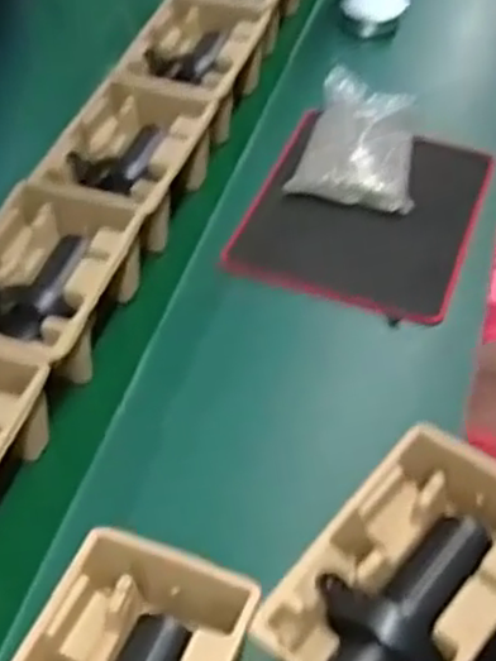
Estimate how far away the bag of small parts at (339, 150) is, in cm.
113.1
